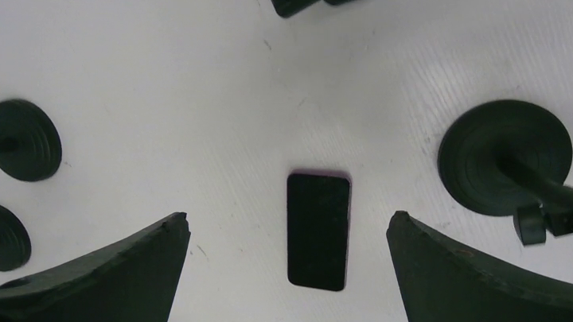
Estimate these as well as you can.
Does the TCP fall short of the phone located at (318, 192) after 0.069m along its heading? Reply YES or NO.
YES.

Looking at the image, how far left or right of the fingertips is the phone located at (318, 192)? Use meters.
0.030 to the right

